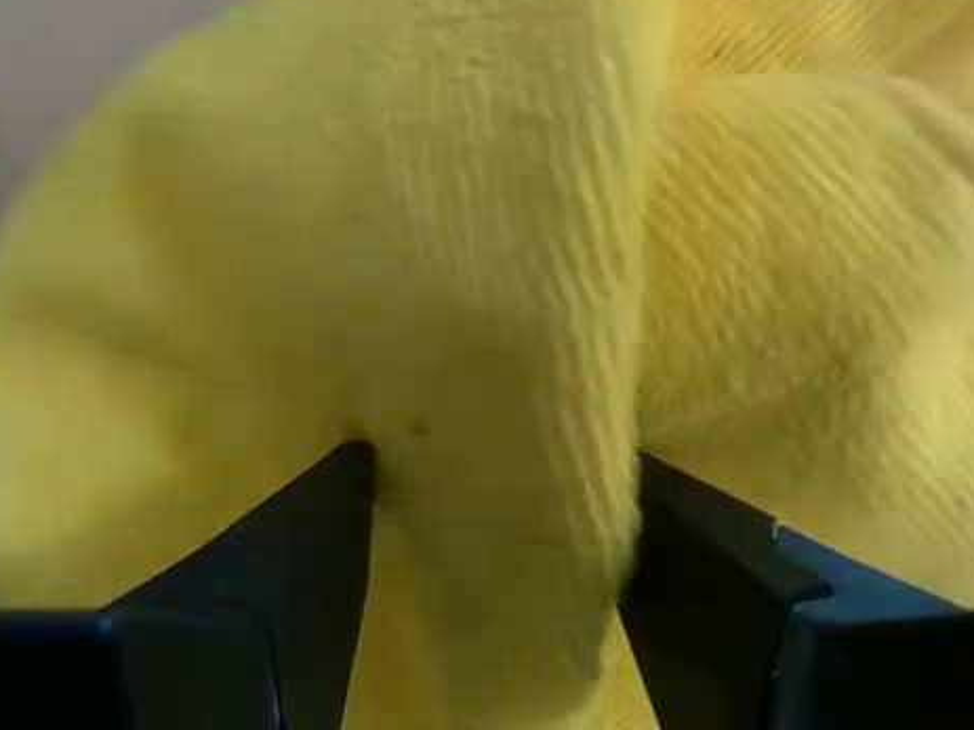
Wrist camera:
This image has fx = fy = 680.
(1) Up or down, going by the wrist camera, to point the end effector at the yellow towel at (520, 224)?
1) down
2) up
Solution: 2) up
